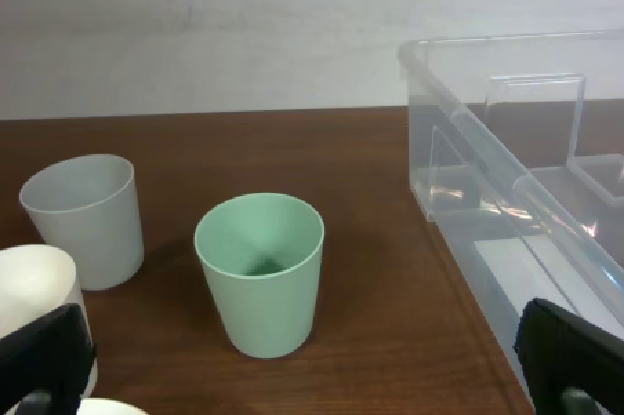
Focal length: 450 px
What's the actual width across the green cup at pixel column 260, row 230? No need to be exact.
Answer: 0.06 m
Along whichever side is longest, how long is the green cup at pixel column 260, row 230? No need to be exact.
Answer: 0.10 m
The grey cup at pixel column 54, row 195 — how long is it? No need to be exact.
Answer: 0.10 m
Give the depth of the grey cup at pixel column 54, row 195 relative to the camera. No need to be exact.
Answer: 0.34 m
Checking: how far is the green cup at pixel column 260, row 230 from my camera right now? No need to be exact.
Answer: 0.30 m
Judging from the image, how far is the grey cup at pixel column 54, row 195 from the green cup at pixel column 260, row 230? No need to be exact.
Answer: 0.17 m
